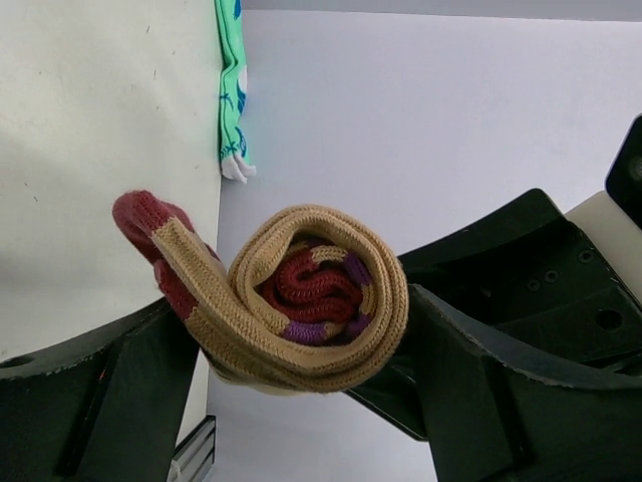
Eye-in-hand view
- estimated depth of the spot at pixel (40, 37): 212 mm
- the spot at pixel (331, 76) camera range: 700 mm
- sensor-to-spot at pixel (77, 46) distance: 244 mm
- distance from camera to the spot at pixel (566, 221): 166 mm
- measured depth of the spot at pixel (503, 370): 71 mm
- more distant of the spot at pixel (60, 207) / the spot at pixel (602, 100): The spot at pixel (602, 100)
